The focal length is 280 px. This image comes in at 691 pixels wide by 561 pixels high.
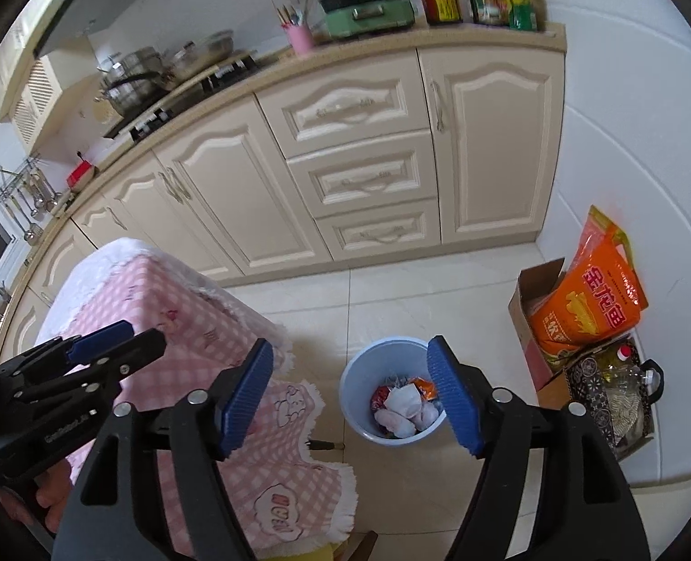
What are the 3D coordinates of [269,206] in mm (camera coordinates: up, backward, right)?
(237, -855, -245)

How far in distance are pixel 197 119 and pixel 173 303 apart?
59.6 centimetres

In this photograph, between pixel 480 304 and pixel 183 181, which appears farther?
pixel 480 304

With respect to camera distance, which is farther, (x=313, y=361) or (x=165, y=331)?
(x=313, y=361)

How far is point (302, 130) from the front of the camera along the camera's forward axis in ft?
2.11

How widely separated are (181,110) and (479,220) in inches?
43.71

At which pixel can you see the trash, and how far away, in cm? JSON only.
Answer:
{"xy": [405, 407], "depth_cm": 67.2}

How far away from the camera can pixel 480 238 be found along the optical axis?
36.14 inches

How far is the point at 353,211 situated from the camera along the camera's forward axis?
0.86 m

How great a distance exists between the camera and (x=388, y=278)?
1.05m

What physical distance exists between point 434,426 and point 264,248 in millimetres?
835

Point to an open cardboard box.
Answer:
[522,301]

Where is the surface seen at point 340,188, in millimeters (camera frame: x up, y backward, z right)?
(270, -789, -16)

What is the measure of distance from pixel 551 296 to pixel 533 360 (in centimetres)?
18.5

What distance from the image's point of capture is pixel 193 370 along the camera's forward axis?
9.89 inches

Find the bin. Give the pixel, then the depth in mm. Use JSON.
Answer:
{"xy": [357, 375], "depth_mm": 642}

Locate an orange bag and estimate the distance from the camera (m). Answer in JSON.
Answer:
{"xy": [588, 299], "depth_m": 0.484}

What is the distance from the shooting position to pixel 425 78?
0.51 m

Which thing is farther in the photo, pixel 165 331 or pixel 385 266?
pixel 385 266

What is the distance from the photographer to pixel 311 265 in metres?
1.10

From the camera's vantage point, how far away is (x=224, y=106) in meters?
0.57
